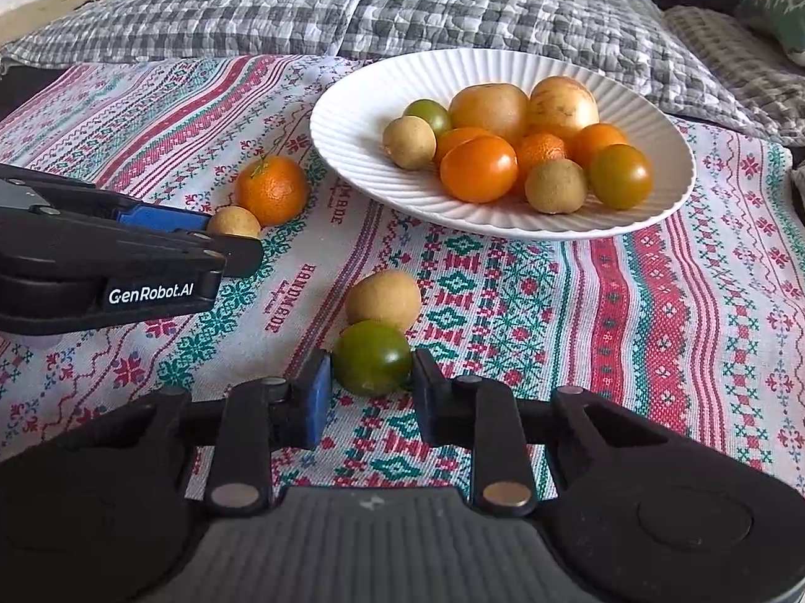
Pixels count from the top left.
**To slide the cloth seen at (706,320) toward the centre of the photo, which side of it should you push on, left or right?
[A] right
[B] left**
[A] right

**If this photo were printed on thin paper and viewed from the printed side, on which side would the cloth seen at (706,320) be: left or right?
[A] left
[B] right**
[B] right

